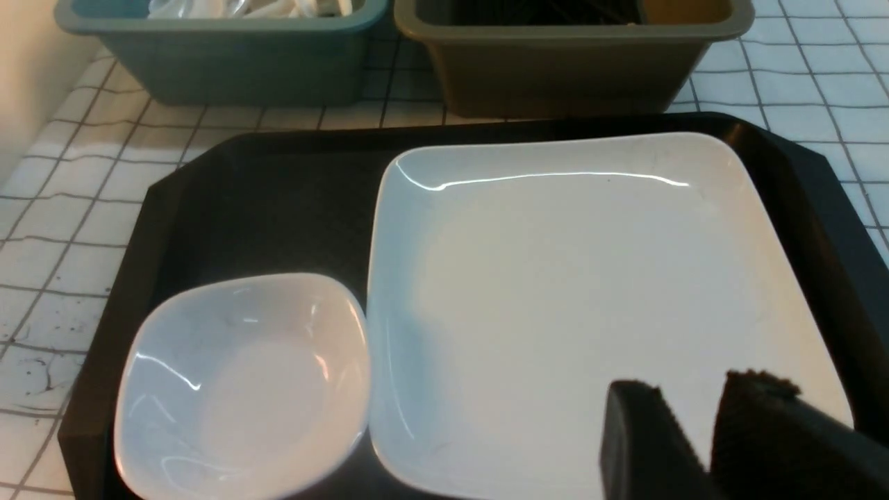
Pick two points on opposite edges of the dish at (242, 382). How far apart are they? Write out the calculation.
Real span ~ 12.6 cm
Edge pixels: (119, 386), (369, 386)
Span in the image = 369 - 119 = 250 px
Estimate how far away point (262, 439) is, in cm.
33.3
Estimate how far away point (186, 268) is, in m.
0.398
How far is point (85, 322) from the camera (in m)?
0.388
